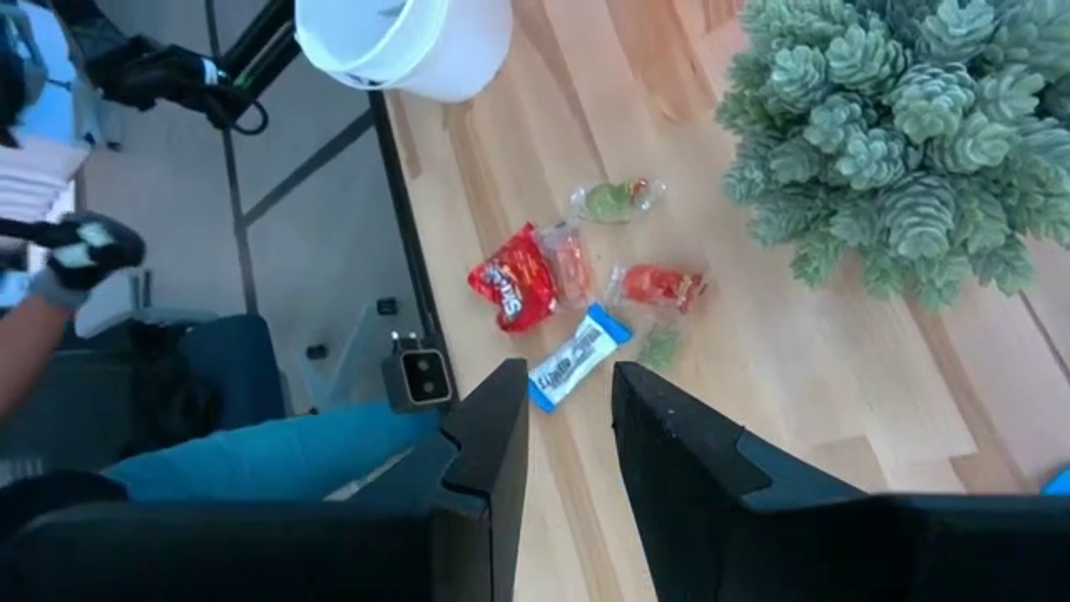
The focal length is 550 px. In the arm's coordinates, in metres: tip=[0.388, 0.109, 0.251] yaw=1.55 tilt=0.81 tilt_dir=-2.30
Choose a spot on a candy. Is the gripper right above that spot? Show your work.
Candy: pixel (510, 278)
Going straight down, the gripper lands at: (829, 377)
Gap right in the image ≈ -0.207 m
Gap up in the image ≈ 0.074 m
Image right, in the arm's axes = (cos(yaw), sin(yaw)) = (cos(1.55), sin(1.55)) = (0.021, 1.000)
Image up, in the arm's axes = (-sin(yaw), cos(yaw)) = (-1.000, 0.021)
Move = gap right × image right + gap up × image up = -0.207 × (0.021, 1.000) + 0.074 × (-1.000, 0.021) = (-0.078, -0.205) m
Target = tip + move = (0.388, 0.109) + (-0.078, -0.205) = (0.310, -0.096) m
Length of the move = √((-0.078)² + (-0.205)²) = 0.219 m
Lined up (within 0.02 m)? 0.219 ≥ 0.02, so no
